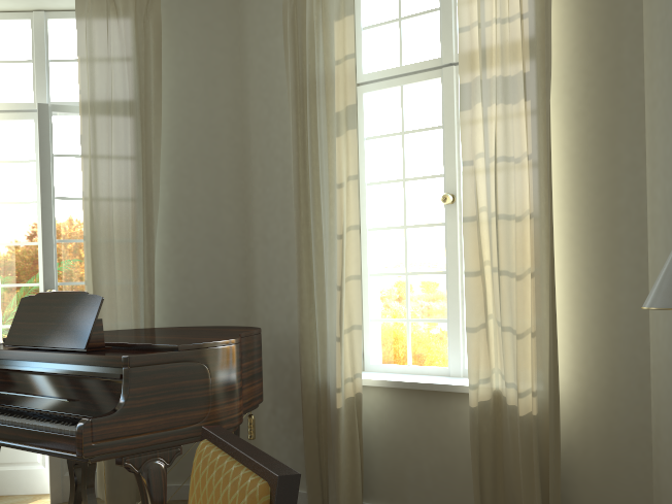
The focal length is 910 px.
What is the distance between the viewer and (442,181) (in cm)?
555

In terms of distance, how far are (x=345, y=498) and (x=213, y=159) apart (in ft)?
7.88

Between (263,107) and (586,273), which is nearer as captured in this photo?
(586,273)

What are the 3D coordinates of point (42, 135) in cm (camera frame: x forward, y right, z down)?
(603, -196, -78)

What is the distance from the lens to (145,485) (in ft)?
12.8

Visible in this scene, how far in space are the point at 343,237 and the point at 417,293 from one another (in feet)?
2.21

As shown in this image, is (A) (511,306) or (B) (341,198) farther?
(B) (341,198)

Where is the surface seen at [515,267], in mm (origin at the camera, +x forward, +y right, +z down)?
(4644, 896, 80)

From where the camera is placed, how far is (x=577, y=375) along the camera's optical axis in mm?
4660

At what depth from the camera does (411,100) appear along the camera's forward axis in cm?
570

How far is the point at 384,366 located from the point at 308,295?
2.30 feet

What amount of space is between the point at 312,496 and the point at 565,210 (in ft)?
7.37

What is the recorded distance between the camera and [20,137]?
6.34 m

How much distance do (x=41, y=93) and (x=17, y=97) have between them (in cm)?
18

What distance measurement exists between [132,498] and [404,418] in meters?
1.91

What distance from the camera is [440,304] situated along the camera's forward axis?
5.55 metres

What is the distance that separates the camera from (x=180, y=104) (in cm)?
614

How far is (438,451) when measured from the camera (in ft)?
17.0

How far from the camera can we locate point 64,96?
638 centimetres

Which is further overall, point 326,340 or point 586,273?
point 326,340

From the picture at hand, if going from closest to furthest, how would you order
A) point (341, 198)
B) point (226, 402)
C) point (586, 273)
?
point (226, 402) < point (586, 273) < point (341, 198)

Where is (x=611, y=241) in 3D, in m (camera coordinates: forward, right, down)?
(4.56, 1.34, -0.05)

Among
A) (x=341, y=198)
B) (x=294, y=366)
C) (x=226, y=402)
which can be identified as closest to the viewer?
(x=226, y=402)
